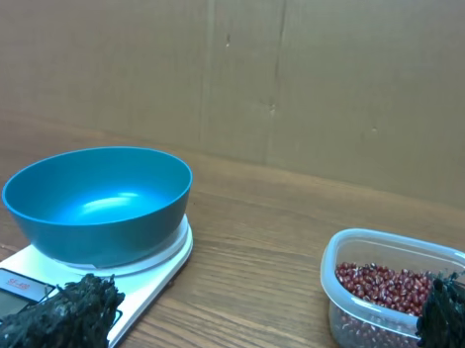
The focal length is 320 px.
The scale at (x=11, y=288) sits 31 cm from the gripper's fingertips.
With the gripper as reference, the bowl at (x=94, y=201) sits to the left.
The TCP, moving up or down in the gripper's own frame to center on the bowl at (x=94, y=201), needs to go 11 cm down.
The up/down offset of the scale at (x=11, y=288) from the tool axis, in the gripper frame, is 14 cm down.
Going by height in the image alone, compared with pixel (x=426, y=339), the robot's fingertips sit higher.
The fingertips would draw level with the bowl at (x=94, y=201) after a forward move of 26 cm.
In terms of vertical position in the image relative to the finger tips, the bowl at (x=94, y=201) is further up.
